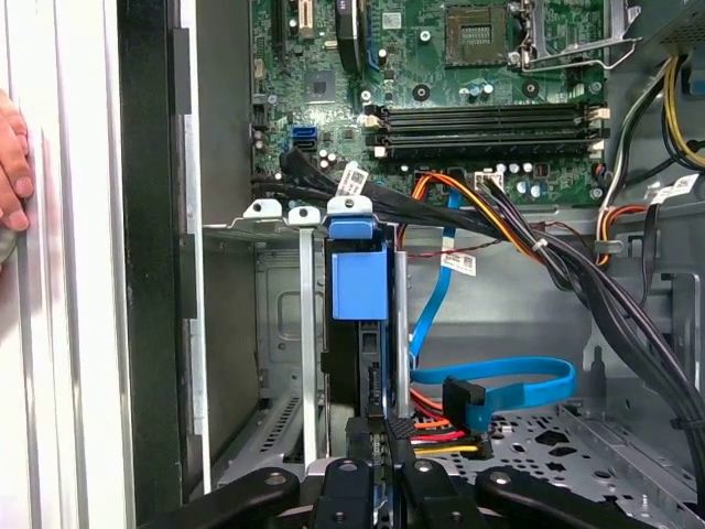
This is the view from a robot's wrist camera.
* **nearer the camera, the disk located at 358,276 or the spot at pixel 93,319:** The disk located at 358,276.
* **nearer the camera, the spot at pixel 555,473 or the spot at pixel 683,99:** The spot at pixel 555,473.
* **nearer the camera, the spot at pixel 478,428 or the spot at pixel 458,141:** The spot at pixel 478,428.
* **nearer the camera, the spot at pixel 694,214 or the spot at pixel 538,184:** The spot at pixel 694,214.
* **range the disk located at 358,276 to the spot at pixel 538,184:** 19.2 cm.
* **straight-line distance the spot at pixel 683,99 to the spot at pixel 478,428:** 29.1 cm.
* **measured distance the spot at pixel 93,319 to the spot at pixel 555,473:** 34.2 cm.
